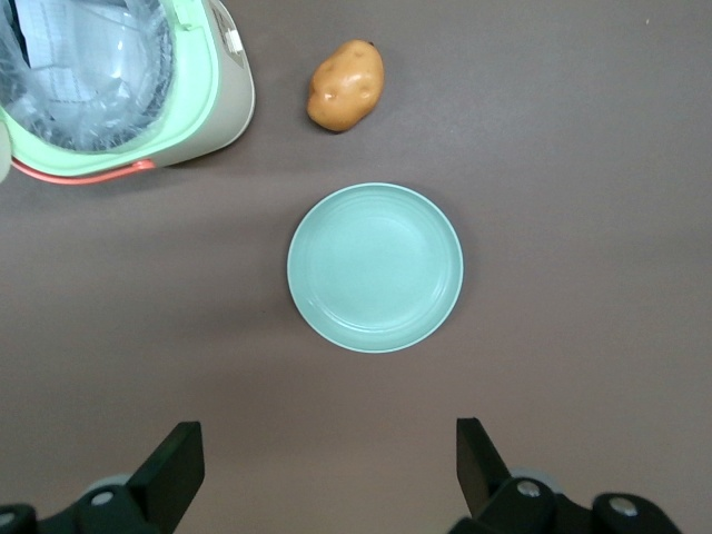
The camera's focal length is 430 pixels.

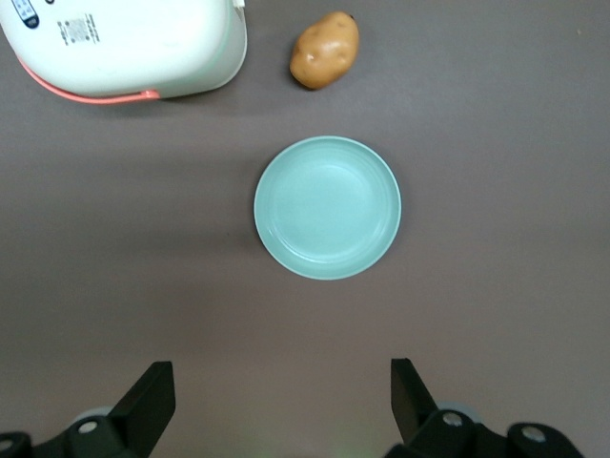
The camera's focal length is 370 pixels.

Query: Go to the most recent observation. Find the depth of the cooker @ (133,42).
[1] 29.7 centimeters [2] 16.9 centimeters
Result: [1]
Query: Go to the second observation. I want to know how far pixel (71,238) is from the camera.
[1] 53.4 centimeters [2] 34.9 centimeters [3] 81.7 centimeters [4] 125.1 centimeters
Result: [1]
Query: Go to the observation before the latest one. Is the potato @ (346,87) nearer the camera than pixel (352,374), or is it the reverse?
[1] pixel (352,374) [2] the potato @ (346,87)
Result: [2]
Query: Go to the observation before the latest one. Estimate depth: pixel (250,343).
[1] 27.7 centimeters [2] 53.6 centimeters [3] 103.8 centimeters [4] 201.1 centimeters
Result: [2]
